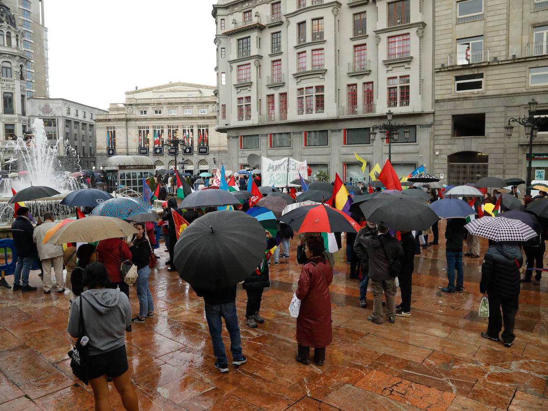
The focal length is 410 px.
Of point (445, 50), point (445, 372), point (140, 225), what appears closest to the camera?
point (445, 372)

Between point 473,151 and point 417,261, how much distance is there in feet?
68.5

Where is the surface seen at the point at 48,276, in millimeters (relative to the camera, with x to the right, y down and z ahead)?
(-4534, 1420, 8316)

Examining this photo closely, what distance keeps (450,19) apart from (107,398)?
3102 cm

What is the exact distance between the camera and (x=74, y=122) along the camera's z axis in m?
76.5

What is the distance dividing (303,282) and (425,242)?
29.5 ft

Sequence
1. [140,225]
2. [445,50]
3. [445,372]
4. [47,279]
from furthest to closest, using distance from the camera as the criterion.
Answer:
[445,50], [47,279], [140,225], [445,372]

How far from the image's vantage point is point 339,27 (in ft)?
107

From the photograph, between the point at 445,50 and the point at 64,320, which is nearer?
the point at 64,320

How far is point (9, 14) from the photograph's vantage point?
58.5 m

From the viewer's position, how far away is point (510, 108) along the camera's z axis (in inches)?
1043

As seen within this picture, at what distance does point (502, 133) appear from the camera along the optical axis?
2680 cm

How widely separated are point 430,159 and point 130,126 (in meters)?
50.4

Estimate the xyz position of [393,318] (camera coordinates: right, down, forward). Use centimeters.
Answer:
(192, 182, 662)

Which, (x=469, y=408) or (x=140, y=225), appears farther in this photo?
(x=140, y=225)

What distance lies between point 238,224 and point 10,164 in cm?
5908

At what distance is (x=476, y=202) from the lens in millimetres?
11233

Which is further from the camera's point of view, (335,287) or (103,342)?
(335,287)

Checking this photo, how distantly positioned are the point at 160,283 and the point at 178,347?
358 cm

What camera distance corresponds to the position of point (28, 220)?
8311 millimetres

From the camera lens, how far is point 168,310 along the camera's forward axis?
7367 millimetres

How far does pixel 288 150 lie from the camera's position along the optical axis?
1397 inches

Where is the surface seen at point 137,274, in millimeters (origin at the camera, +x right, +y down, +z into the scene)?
(-1994, 1004, 6024)
